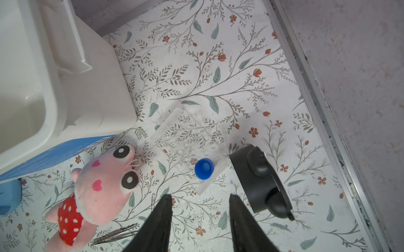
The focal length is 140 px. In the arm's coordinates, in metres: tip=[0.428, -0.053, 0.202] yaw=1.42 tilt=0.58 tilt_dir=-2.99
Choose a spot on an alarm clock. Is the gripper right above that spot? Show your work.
Alarm clock: pixel (260, 181)
Spot straight below the gripper: (217, 158)
Error right in the picture ≈ 0.060 m
Error up in the picture ≈ -0.013 m
Picture right, in the arm's axes = (cos(yaw), sin(yaw)) = (cos(1.42), sin(1.42)) = (0.150, 0.989)
Picture up, in the arm's axes = (-sin(yaw), cos(yaw)) = (-0.989, 0.150)
Move = error right · picture right + error up · picture up = 0.060 · (0.150, 0.989) + (-0.013) · (-0.989, 0.150) = (0.022, 0.057) m
New position = tip + move = (0.428, -0.053) + (0.022, 0.057) = (0.450, 0.004) m
Length of the move = √(0.022² + 0.057²) = 0.061 m
Lined up (within 0.02 m)? 0.061 ≥ 0.02, so no
